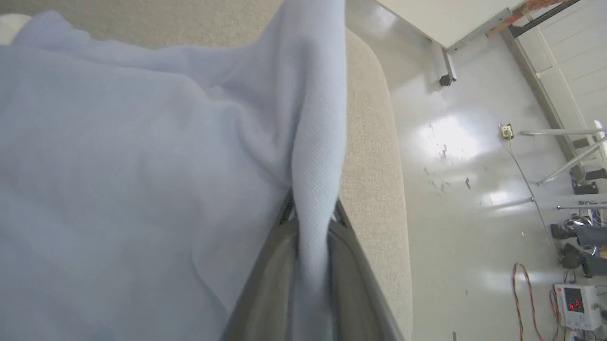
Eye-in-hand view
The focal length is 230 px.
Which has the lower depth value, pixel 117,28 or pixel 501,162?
The closer one is pixel 117,28.

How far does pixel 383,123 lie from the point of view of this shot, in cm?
It's 32.3cm away.

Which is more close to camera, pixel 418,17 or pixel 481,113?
That's pixel 418,17.

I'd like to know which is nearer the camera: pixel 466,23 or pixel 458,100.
Closer: pixel 466,23

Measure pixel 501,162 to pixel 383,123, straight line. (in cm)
Best guess: 141.2cm.

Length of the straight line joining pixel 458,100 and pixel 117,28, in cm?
Around 149.8cm.

